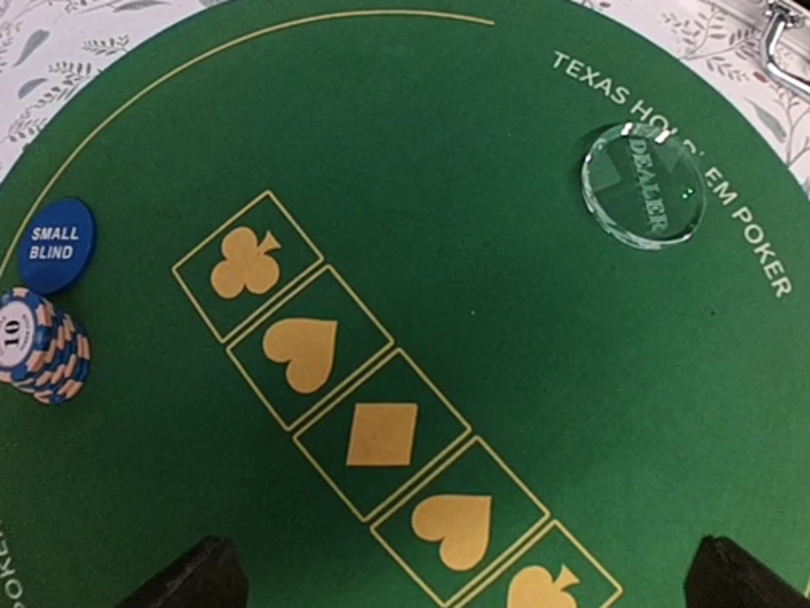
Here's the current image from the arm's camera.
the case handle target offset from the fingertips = right by 184 mm; up by 126 mm; forward by 235 mm
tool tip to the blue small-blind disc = 236 mm
